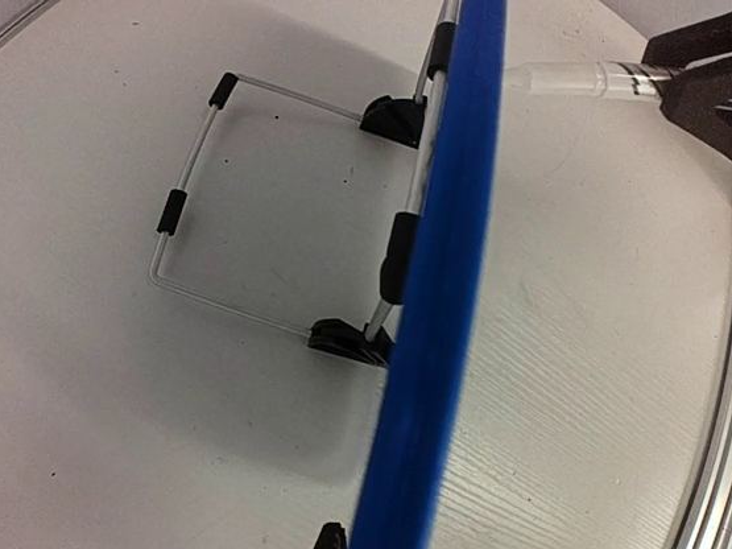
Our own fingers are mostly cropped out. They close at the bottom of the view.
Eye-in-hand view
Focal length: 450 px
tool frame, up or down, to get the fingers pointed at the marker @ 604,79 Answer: up
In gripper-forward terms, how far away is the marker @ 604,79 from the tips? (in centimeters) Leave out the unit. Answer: 4.8
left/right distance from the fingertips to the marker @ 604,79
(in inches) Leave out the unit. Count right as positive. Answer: +2.4
